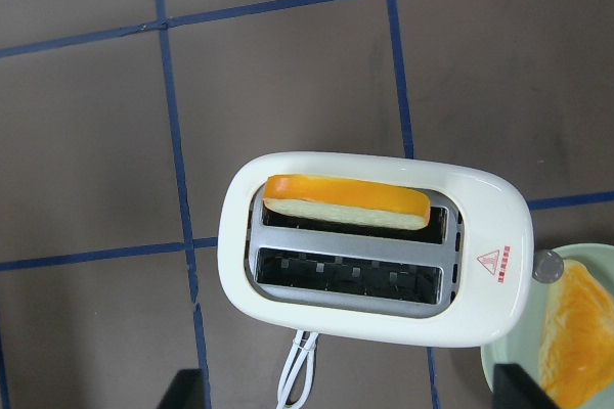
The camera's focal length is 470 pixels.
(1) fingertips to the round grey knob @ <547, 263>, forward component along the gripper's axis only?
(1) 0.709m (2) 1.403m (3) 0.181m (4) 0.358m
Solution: 3
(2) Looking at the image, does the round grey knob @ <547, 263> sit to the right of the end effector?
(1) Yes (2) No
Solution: 1
